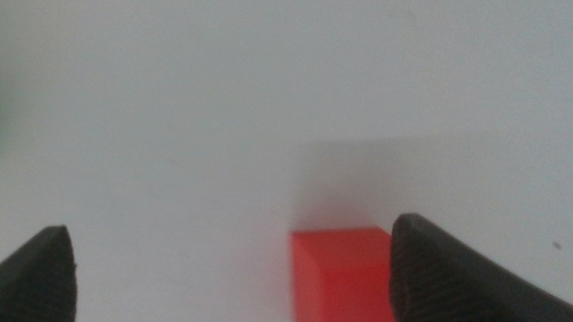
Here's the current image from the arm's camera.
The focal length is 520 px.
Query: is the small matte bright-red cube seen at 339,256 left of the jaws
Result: no
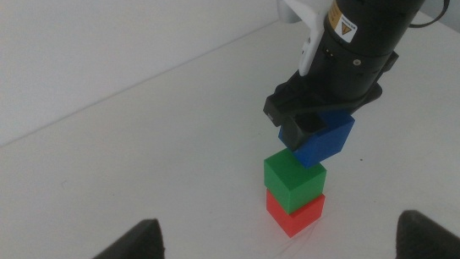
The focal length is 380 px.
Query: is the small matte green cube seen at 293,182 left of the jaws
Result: no
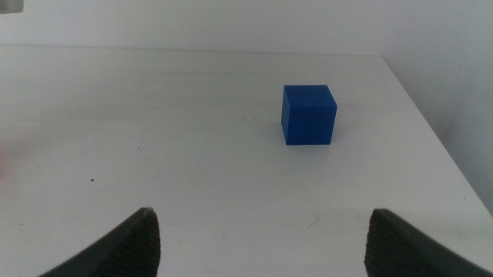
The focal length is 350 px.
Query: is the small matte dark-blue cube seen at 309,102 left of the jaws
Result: no
